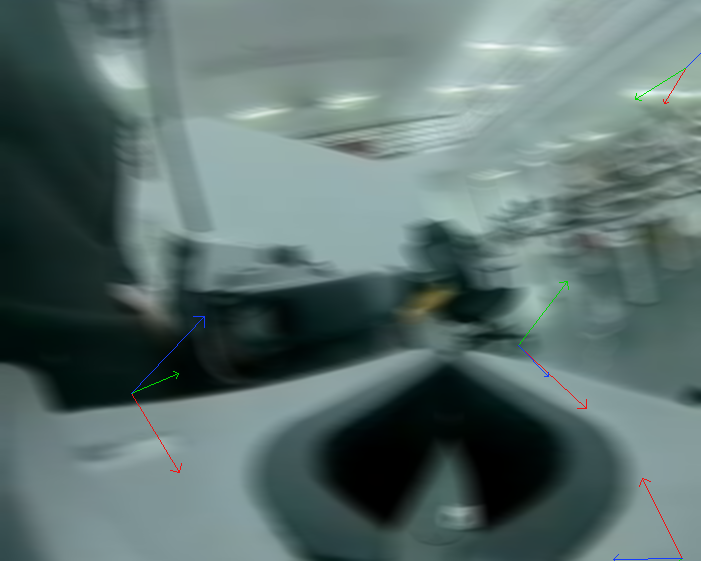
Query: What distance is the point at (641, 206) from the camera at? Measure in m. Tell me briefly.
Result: Around 1.58 m.
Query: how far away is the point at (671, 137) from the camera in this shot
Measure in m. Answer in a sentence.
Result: The camera is 1.84 m from the point at (671, 137).
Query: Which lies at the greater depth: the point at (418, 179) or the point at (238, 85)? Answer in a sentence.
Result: It would be the point at (238, 85).
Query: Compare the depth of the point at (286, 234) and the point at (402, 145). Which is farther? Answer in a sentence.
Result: That would be the point at (402, 145).
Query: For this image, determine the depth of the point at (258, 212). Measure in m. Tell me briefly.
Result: Estimated at 3.75 m.
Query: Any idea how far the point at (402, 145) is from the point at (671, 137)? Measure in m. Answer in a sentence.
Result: That's roughly 5.11 m.
